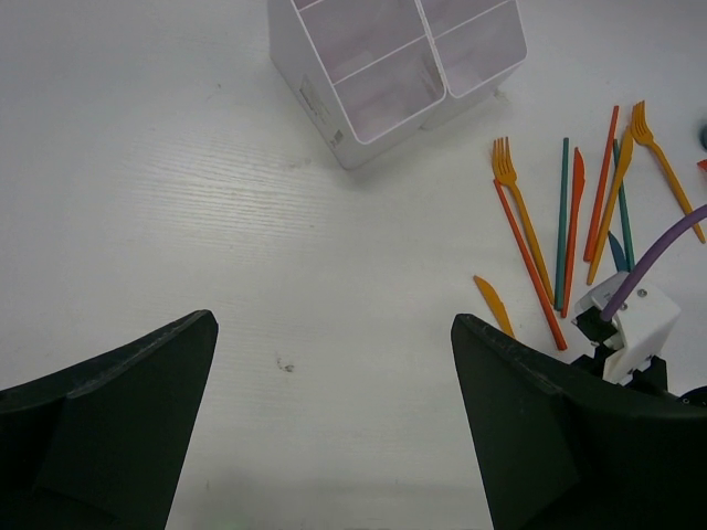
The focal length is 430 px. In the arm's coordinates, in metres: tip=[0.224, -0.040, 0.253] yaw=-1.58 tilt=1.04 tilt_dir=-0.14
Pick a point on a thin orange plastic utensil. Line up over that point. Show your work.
Thin orange plastic utensil: pixel (546, 304)
Spot straight below the gripper: (286, 327)
Gap right in the image ≈ 0.259 m
Gap up in the image ≈ 0.024 m
Image right, in the arm's axes = (cos(yaw), sin(yaw)) = (cos(-1.58), sin(-1.58)) = (-0.009, -1.000)
Image up, in the arm's axes = (-sin(yaw), cos(yaw)) = (1.000, -0.009)
Move = gap right × image right + gap up × image up = 0.259 × (-0.009, -1.000) + 0.024 × (1.000, -0.009) = (0.022, -0.259) m
New position = tip + move = (0.224, -0.040) + (0.022, -0.259) = (0.246, -0.299) m
Length of the move = √(0.022² + (-0.259)²) = 0.260 m
Already lined up (within 0.02 m)? 0.260 ≥ 0.02, so no
